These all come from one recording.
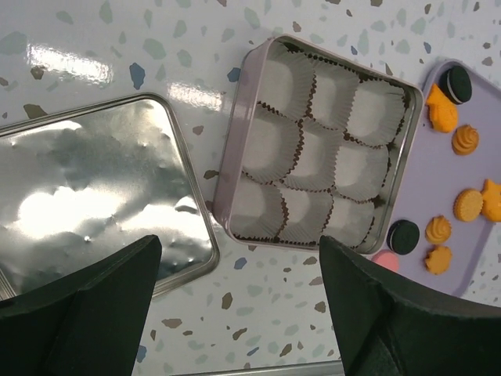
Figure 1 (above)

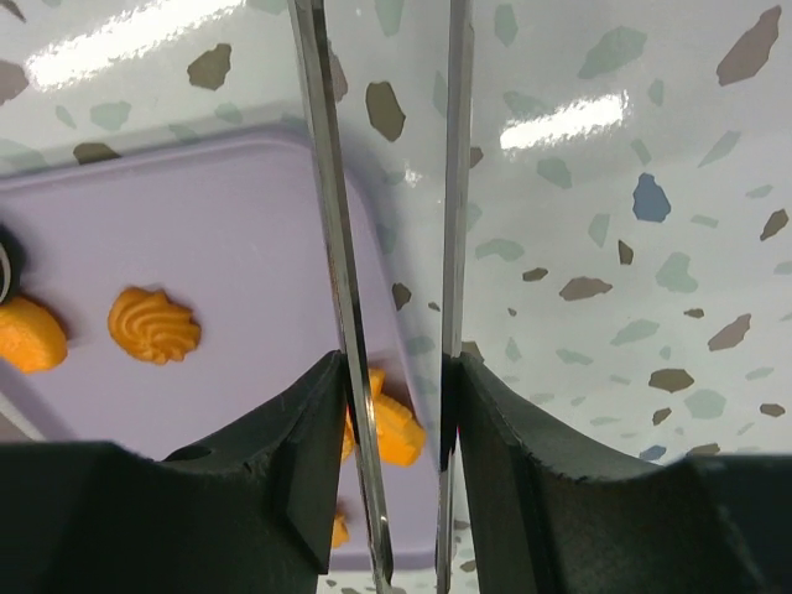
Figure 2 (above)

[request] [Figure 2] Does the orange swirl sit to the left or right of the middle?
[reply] Left.
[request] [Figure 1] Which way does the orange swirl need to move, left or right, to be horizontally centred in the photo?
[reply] Left.
